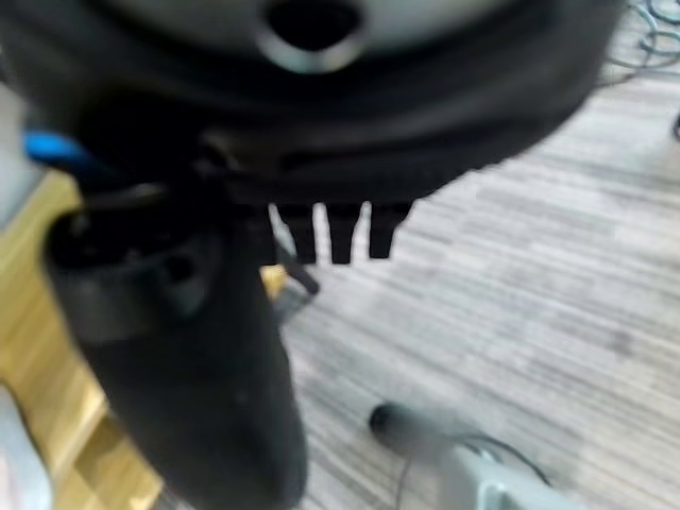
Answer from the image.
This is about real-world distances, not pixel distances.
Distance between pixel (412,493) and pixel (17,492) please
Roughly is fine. roughly 43 centimetres
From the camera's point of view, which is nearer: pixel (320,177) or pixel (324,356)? pixel (320,177)
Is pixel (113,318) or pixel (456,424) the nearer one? pixel (113,318)
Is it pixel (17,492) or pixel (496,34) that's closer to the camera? pixel (496,34)
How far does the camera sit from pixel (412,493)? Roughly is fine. roughly 44 centimetres
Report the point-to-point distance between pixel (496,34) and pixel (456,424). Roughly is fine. roughly 50 centimetres
